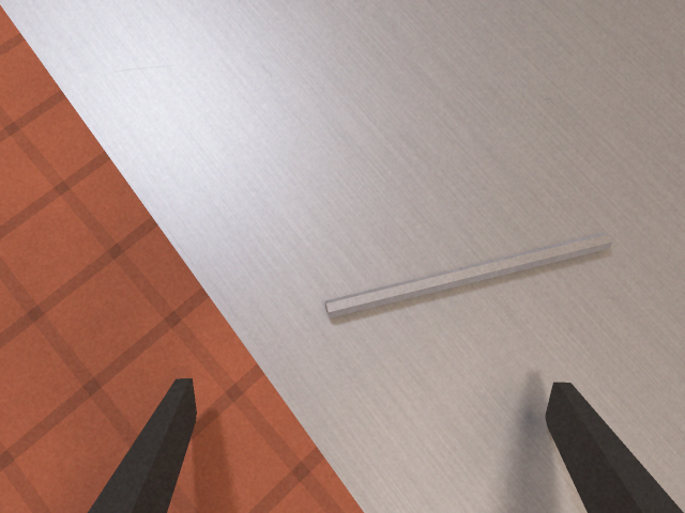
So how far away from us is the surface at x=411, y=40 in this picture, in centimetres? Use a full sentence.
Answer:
Looking through the camera, the surface at x=411, y=40 is about 16.2 centimetres away.
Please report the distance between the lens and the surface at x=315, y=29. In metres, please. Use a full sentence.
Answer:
From where the picture was taken, the surface at x=315, y=29 is about 0.162 metres away.
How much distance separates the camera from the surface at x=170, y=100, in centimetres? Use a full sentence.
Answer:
In camera coordinates, the surface at x=170, y=100 has a depth of 15.4 centimetres.
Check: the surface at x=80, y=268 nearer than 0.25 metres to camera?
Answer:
Yes
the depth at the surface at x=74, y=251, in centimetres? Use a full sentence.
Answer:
Looking through the camera, the surface at x=74, y=251 is about 14.0 centimetres away.
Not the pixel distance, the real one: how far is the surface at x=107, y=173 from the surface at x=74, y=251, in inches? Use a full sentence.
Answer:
From the surface at x=107, y=173 to the surface at x=74, y=251 it is 0.9 inches.
